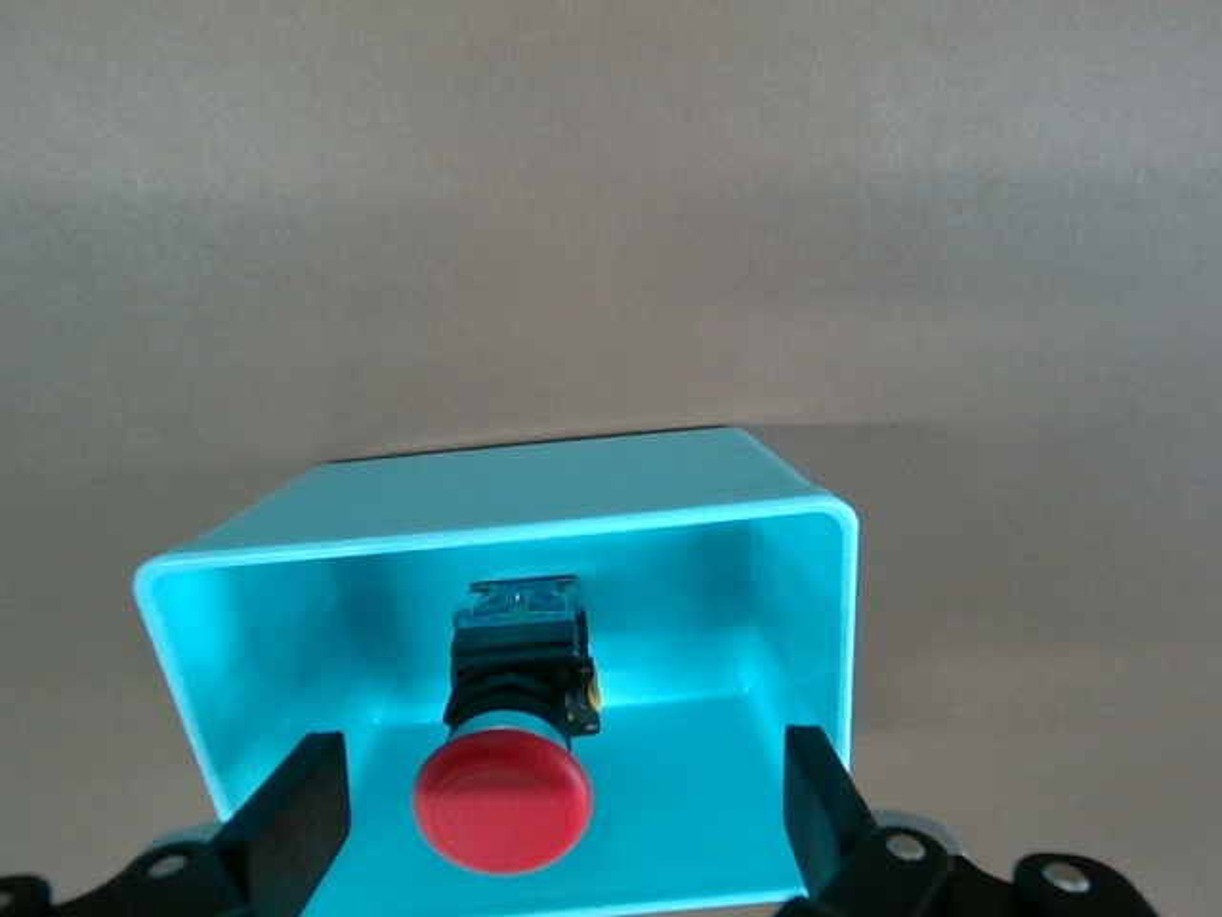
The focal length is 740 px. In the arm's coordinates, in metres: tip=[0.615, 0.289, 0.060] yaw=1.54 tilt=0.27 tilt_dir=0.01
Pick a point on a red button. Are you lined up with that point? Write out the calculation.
Red button: pixel (505, 805)
Going straight down, the gripper lands at: (570, 746)
Gap right in the image ≈ -0.014 m
Gap up in the image ≈ -0.007 m
Image right, in the arm's axes = (cos(yaw), sin(yaw)) = (cos(1.54), sin(1.54)) = (0.031, 1.000)
Image up, in the arm's axes = (-sin(yaw), cos(yaw)) = (-1.000, 0.031)
Move = gap right · image right + gap up · image up = -0.014 · (0.031, 1.000) + (-0.007) · (-1.000, 0.031) = (0.007, -0.014) m
Goal = tip + move = (0.615, 0.289) + (0.007, -0.014) = (0.622, 0.275) m
Length of the move = √(0.007² + (-0.014)²) = 0.016 m
Lined up (within 0.02 m)? 0.016 < 0.02, so yes
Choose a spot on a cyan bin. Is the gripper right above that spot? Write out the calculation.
Cyan bin: pixel (823, 575)
Going straight down, the gripper lands at: (570, 746)
Gap right in the image ≈ 0.057 m
Gap up in the image ≈ 0.035 m
Image right, in the arm's axes = (cos(yaw), sin(yaw)) = (cos(1.54), sin(1.54)) = (0.031, 1.000)
Image up, in the arm's axes = (-sin(yaw), cos(yaw)) = (-1.000, 0.031)
Move = gap right · image right + gap up · image up = 0.057 · (0.031, 1.000) + 0.035 · (-1.000, 0.031) = (-0.033, 0.058) m
Goal = tip + move = (0.615, 0.289) + (-0.033, 0.058) = (0.582, 0.347) m
Length of the move = √((-0.033)² + 0.058²) = 0.067 m
Lined up (within 0.02 m)? 0.067 ≥ 0.02, so no
